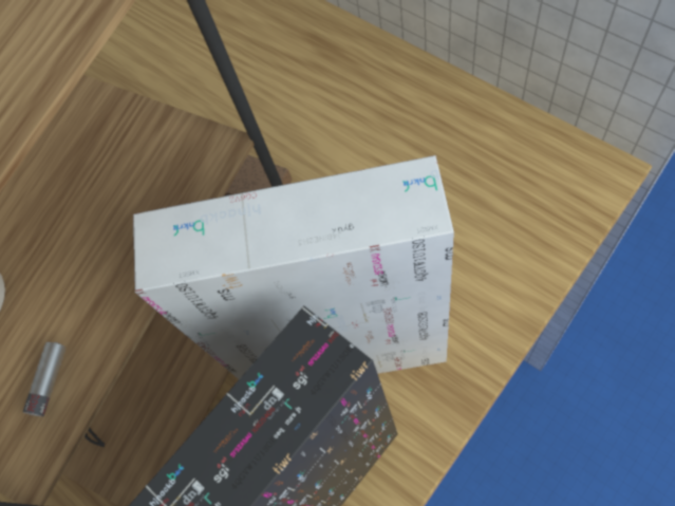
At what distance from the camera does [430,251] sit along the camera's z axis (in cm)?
40.4

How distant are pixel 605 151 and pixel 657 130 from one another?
6.7cm

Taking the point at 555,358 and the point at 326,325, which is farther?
the point at 555,358

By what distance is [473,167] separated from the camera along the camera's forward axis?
2.402 feet

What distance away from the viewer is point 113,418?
670mm

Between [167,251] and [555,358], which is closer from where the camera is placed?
[167,251]

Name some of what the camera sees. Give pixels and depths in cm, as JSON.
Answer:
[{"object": "box", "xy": [311, 257], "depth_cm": 38.9}, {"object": "battery", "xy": [44, 379], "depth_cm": 47.2}]

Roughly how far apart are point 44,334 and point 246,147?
20.7cm

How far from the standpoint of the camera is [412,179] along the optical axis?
0.40m

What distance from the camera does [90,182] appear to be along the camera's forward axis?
0.55 meters

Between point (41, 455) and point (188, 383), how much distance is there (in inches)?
8.50

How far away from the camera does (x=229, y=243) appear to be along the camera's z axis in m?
0.40

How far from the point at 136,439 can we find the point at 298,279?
34.0 cm

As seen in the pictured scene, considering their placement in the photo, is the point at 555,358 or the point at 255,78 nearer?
the point at 255,78

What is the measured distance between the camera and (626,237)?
5.272 feet

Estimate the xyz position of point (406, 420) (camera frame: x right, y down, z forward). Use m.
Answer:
(0.064, 0.157, 0.637)

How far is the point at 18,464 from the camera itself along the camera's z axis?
465mm

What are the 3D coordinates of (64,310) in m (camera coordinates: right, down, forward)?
(-0.202, 0.042, 0.506)
